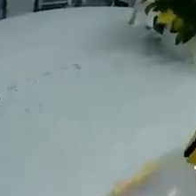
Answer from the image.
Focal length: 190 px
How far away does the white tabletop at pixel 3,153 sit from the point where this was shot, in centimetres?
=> about 26.9 centimetres
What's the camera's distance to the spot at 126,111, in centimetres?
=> about 37.0 centimetres
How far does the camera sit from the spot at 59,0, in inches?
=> about 109.9 inches
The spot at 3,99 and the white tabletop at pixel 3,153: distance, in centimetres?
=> about 13.4 centimetres
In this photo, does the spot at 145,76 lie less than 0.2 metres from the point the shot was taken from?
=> no
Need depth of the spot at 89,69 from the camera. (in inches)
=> about 18.6 inches
